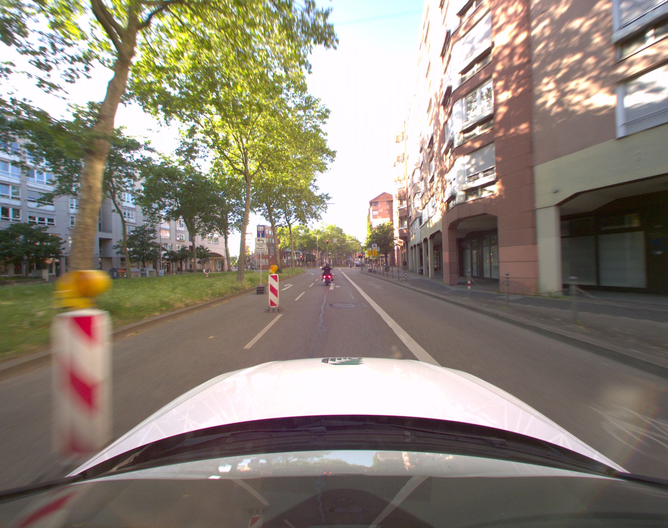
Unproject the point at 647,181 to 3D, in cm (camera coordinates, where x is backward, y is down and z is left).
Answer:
(-693, -222, -856)

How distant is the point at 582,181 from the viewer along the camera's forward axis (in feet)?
25.6

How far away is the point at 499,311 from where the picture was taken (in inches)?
277

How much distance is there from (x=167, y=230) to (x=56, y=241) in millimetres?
24085

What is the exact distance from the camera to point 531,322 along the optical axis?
19.1 ft

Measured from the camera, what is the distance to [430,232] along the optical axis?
64.1 ft

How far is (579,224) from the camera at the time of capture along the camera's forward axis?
12112 mm

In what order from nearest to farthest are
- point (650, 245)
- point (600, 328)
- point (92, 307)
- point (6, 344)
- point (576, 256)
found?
point (6, 344) < point (600, 328) < point (92, 307) < point (650, 245) < point (576, 256)

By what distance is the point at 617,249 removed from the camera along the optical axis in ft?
29.8

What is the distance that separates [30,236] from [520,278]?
44877mm

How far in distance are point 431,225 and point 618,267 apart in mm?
10813

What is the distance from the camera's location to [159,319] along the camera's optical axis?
259 inches

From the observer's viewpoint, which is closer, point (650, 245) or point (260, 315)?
point (260, 315)

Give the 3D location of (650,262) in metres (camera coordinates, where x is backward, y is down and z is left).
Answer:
(-8.35, 0.00, -10.42)

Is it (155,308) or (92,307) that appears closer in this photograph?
(92,307)

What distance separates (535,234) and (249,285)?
14.4 m

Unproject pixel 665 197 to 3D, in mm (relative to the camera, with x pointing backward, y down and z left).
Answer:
(-8022, -2063, -10499)

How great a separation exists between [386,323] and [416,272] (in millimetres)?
25874

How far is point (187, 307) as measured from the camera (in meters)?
8.29

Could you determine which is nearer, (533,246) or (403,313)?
(403,313)

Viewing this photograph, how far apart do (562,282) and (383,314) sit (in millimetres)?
8814

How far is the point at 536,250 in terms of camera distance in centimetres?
902

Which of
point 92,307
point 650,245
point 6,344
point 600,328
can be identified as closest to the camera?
point 6,344
